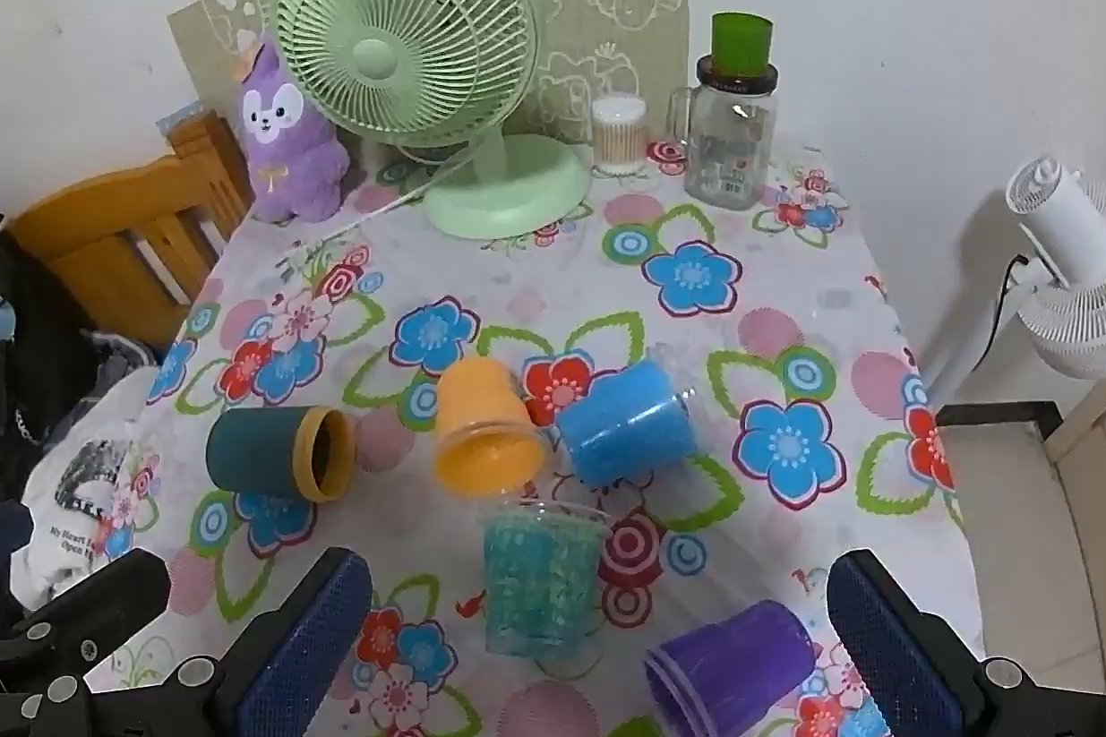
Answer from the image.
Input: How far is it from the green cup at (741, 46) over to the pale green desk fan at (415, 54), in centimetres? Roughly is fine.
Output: roughly 26 centimetres
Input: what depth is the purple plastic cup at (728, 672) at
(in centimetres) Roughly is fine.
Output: 23 centimetres, roughly.
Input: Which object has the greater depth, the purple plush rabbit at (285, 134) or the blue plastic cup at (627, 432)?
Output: The more distant is the purple plush rabbit.
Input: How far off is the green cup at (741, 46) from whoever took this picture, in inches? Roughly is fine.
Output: Maybe 15 inches.
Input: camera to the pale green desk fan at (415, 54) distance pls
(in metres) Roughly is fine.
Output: About 0.31 metres.
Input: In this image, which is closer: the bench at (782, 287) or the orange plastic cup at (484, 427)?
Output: Should be the orange plastic cup.
